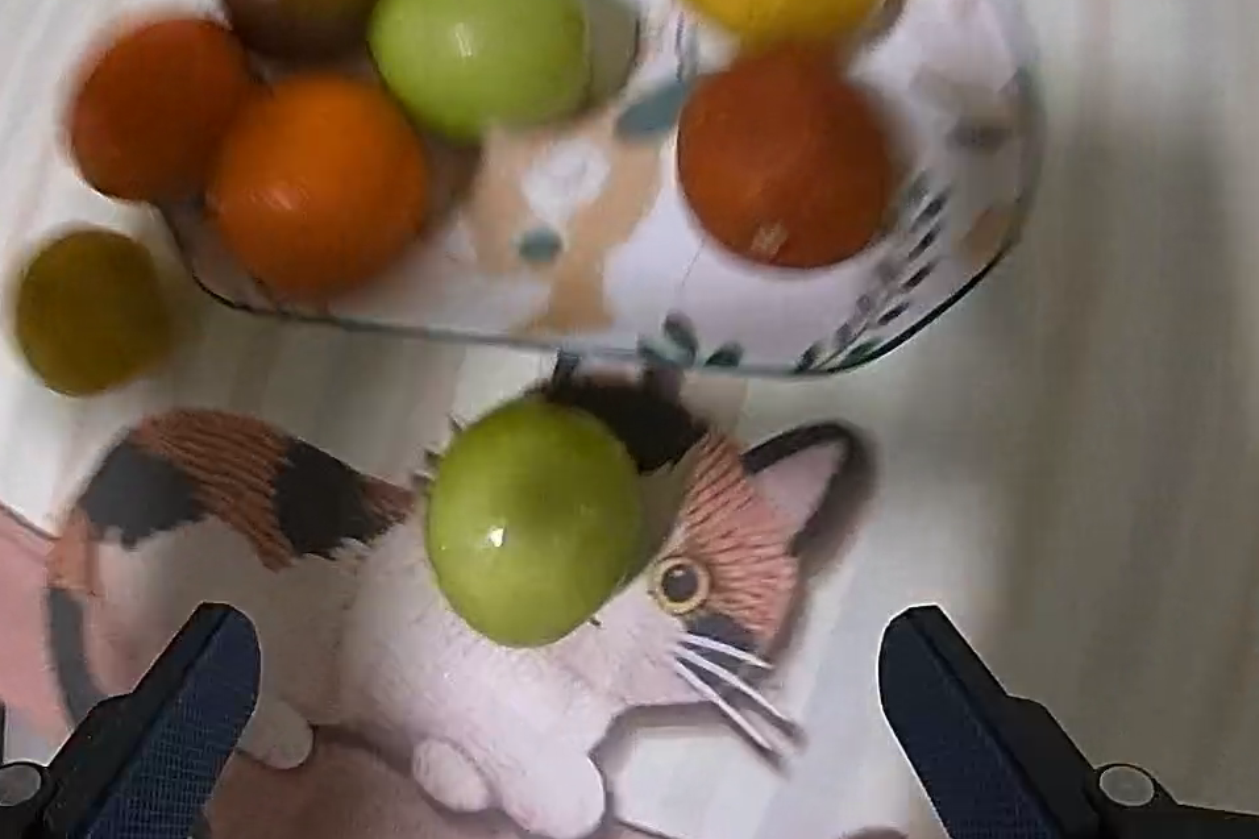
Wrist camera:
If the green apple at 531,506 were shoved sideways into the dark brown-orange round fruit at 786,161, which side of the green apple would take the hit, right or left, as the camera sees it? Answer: Right.
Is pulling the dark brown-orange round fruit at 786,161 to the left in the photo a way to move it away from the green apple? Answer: No.
